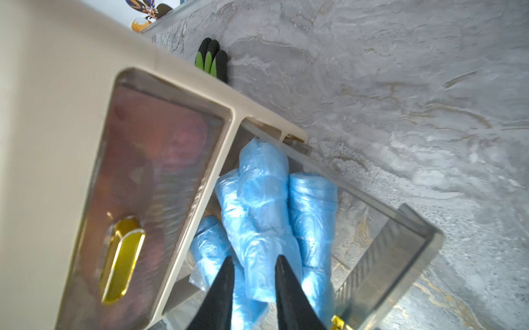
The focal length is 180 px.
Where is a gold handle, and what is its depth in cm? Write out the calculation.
Pixel: (127, 237)
Endpoints: (110, 304), (132, 216)
Span in pixels = sqrt((132 - 110)^2 + (304 - 216)^2) = 91 px
Real span ≈ 4.9 cm
Depth = focal length * real span / span in pixels = 180 * 4.9 / 91 = 9.7 cm
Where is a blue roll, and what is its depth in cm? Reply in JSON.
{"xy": [210, 244], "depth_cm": 18.3}
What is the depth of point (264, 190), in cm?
13.5
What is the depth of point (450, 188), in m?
0.179
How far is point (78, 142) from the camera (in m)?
0.068
